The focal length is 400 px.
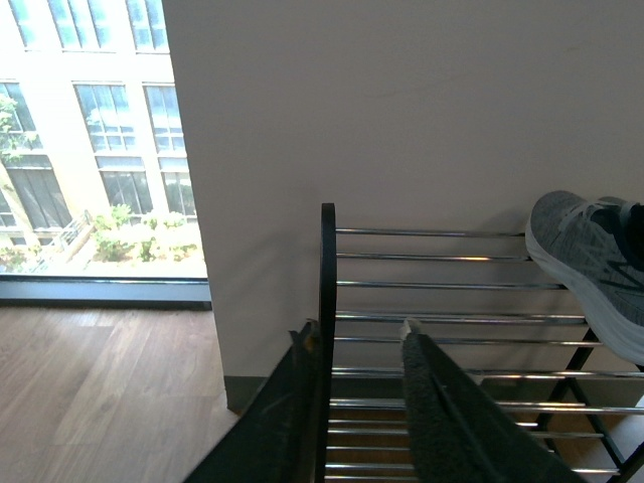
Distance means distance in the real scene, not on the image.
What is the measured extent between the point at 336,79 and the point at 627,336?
1.339 ft

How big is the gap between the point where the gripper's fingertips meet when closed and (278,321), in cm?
62.0

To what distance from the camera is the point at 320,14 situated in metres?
0.443

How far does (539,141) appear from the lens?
51.5cm

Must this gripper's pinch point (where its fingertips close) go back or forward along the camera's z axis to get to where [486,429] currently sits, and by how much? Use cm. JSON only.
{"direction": "back", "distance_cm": 3.8}

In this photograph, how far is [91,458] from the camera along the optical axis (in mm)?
779

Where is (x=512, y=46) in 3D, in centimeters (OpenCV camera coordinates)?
(21.9, -22.8, 45.7)

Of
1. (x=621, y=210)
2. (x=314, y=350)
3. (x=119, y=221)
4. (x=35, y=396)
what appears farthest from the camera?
(x=119, y=221)

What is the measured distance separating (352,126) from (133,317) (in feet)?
2.938

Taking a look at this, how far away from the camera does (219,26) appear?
0.452m

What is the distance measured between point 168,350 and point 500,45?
0.948 meters

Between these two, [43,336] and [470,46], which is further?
[43,336]

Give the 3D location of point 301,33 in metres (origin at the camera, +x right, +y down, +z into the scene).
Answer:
(-0.023, -0.241, 0.454)

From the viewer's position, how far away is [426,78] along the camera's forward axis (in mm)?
477

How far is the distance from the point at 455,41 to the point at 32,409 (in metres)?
1.064

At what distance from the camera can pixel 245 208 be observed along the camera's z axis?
0.585m

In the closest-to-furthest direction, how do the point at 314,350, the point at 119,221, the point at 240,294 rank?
the point at 314,350, the point at 240,294, the point at 119,221

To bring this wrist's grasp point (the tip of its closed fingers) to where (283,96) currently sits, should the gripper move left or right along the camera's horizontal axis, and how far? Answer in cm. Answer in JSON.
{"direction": "left", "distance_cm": 5.6}

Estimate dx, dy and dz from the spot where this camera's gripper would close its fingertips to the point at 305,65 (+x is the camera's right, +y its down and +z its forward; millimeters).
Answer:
(-28, -234, 371)

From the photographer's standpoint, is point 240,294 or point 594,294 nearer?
point 594,294

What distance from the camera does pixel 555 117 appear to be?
49.9 cm

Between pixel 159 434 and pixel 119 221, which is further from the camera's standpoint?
pixel 119 221

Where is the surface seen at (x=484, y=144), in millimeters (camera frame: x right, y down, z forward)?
(211, -132, 519)

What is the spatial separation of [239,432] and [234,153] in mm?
509

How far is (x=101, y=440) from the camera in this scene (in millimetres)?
808

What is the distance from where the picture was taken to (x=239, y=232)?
0.607m

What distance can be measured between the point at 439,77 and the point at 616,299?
0.305 metres
